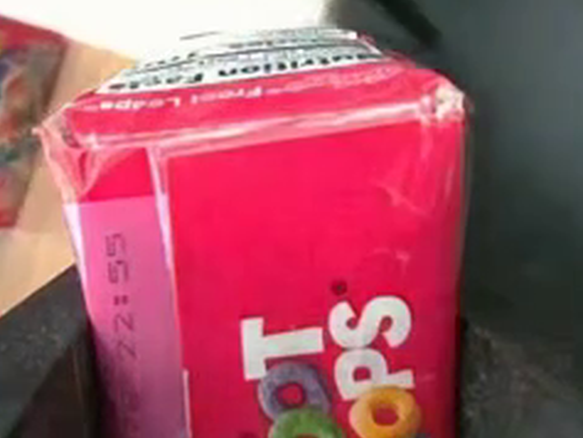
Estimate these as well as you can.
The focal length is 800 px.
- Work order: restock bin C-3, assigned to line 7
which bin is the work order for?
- Bin C-3.
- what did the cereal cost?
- Can't tell from the photo.
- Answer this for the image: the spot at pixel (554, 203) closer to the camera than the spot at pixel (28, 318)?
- no
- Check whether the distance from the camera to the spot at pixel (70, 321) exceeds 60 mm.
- yes
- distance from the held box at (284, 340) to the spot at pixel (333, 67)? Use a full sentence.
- The distance separating the held box at (284, 340) and the spot at pixel (333, 67) is roughly 30 mm.
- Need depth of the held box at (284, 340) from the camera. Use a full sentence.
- The distance between the lens and the held box at (284, 340) is 82 mm.
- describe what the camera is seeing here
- A small red Froot Loops cereal box in clear plastic wrap sits between dark gripper jaws, with its nutrition label facing up at the top.
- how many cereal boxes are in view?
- There is one cereal box.
